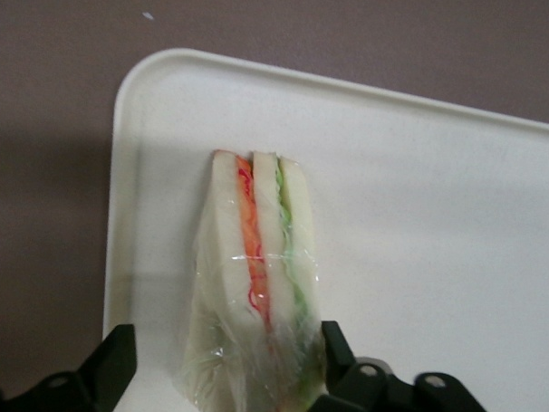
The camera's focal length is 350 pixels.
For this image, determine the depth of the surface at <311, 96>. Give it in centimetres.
19.7

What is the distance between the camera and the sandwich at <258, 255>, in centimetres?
15.6

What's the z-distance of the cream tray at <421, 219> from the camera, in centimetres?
22.5

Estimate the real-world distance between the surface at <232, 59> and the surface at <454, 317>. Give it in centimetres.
22.4

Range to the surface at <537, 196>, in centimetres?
23.7

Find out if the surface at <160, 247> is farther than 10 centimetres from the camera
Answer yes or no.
yes

